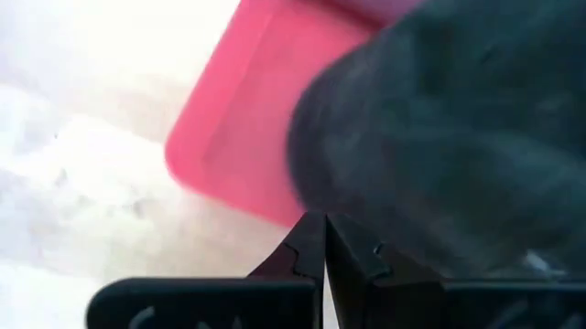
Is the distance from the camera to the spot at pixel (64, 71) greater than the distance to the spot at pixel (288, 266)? Yep.
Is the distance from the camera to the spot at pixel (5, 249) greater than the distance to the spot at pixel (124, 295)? Yep.
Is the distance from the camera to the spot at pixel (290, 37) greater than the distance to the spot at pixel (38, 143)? Yep.
